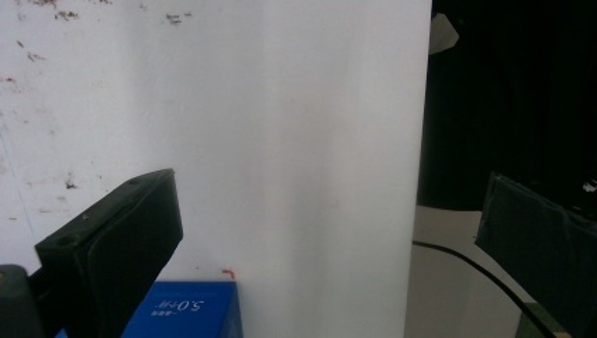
[request] how far away is the spot at pixel x=265, y=195 from the camera in this shot
[reply] 0.226 m
[request] The spot at pixel x=172, y=23 closer than 0.09 m to the lens? Answer yes or no.
[reply] no
[request] Calculate the distance from the spot at pixel x=504, y=149 to the spot at pixel x=172, y=23.
[reply] 0.329 m
